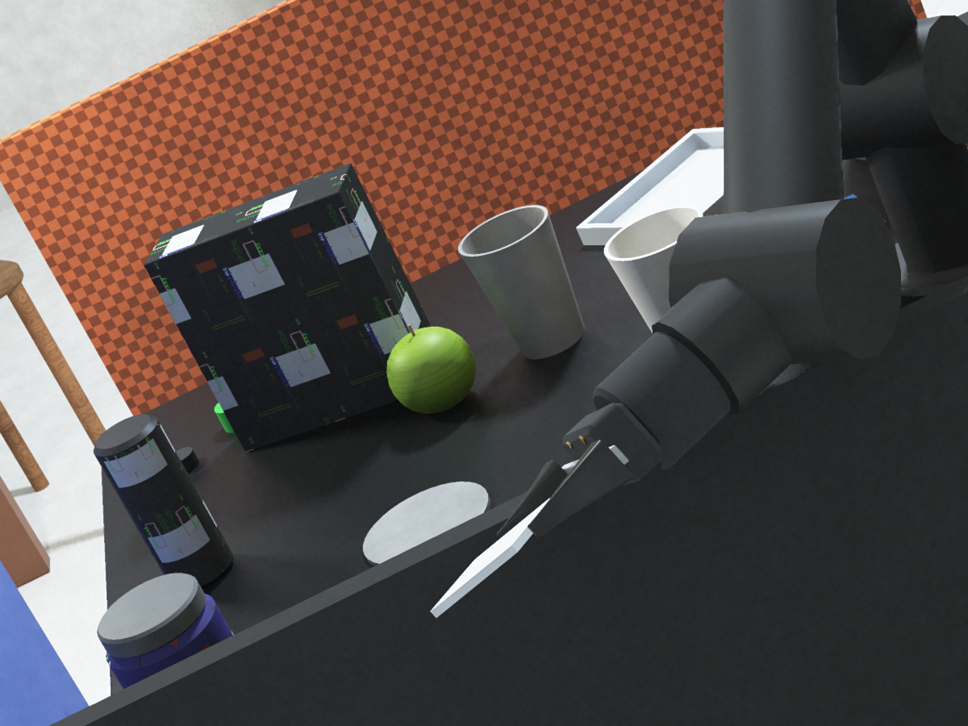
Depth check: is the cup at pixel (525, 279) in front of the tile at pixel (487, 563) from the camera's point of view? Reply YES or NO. NO
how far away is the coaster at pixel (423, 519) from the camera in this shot About 1.56 meters
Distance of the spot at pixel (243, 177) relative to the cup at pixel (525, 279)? About 0.64 meters
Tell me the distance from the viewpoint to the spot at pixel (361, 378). About 1.76 meters
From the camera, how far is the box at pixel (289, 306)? About 1.74 meters
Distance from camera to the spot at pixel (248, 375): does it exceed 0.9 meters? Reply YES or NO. YES
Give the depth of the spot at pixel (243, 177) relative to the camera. About 2.24 meters
